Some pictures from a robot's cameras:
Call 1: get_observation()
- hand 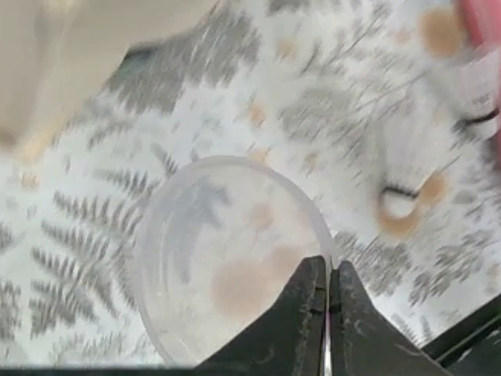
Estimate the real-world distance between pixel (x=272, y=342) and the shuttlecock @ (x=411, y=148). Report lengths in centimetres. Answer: 43.1 centimetres.
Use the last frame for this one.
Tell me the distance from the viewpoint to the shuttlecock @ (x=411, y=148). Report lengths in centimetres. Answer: 49.4 centimetres.
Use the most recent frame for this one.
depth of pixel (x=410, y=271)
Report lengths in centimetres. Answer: 48.1 centimetres.
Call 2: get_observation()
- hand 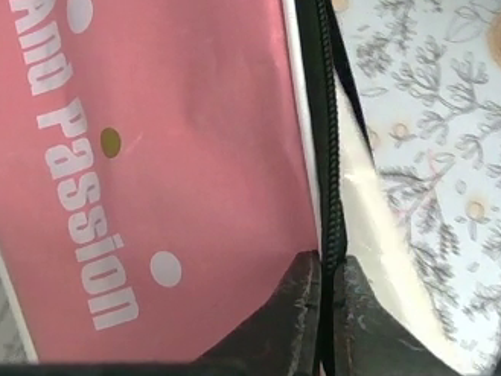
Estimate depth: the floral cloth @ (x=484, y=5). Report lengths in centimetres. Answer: 30.2 centimetres.
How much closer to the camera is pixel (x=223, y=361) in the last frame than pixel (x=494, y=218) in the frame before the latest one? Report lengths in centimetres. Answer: 43.3 centimetres.
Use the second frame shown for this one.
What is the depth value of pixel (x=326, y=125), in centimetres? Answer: 13.7 centimetres.
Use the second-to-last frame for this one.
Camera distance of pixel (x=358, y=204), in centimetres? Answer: 47.4 centimetres.
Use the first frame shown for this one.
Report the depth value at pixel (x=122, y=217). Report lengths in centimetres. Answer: 41.8 centimetres.
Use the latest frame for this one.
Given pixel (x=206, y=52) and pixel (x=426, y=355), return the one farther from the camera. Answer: Pixel (x=206, y=52).
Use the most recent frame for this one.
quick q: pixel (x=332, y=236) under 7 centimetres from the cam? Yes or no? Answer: No.
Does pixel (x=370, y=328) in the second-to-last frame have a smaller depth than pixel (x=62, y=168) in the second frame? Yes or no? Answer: Yes.
